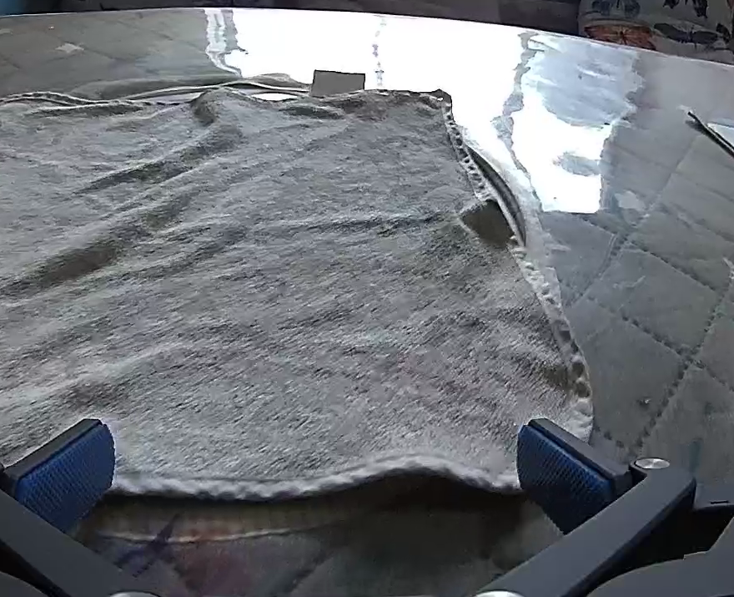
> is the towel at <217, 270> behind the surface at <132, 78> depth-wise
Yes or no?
no
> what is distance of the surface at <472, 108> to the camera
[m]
0.369 m
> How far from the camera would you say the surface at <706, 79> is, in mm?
519 mm
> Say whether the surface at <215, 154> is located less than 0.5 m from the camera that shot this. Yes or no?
yes
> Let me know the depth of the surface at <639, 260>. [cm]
25.7 cm
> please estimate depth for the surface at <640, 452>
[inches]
6.9 in
